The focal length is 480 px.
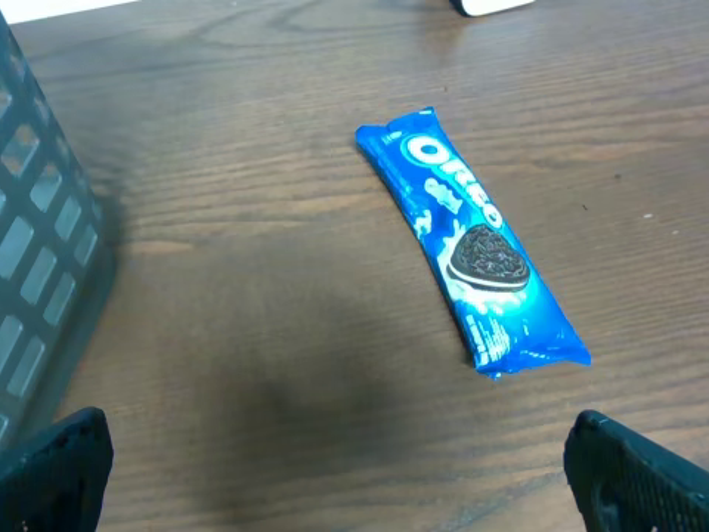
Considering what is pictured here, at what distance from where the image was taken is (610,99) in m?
0.38

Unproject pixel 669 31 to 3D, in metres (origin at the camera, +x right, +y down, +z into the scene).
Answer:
(0.269, -0.200, 0.418)

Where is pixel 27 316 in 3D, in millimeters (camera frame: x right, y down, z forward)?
(-148, 23, 209)

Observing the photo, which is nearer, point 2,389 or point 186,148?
point 2,389

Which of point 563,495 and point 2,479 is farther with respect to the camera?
point 563,495

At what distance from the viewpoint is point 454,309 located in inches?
10.45

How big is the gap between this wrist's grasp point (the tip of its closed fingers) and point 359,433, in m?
0.16

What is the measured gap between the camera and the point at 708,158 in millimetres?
337

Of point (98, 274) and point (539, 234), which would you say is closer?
point (98, 274)

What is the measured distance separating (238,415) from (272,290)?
0.08 meters

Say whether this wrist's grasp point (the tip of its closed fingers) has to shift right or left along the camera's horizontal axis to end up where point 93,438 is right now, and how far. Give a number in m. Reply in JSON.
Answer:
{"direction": "left", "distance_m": 0.047}

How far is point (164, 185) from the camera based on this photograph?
343 mm

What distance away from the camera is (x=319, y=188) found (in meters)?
0.34

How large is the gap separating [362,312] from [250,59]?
0.27 metres

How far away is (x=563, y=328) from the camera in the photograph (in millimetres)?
249

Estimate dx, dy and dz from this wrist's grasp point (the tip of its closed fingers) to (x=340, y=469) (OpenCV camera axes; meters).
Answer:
(-0.002, 0.066, 0.139)

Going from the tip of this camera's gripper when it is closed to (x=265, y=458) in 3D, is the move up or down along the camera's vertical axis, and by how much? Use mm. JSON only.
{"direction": "down", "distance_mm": 63}

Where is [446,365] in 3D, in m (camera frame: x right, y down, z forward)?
(0.050, 0.054, 0.262)

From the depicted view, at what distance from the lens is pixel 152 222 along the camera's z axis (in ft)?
1.07

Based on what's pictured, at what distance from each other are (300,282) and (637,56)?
34.0 centimetres

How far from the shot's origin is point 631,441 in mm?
80

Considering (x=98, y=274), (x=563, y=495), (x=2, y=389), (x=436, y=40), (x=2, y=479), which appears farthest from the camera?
(x=436, y=40)

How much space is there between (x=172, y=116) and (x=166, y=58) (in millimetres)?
85

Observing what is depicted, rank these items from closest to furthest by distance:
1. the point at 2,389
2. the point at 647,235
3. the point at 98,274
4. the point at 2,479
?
the point at 2,479
the point at 2,389
the point at 98,274
the point at 647,235

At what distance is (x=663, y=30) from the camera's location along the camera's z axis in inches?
16.54

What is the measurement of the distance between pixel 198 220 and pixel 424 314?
164 millimetres

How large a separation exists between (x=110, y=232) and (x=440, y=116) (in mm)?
257
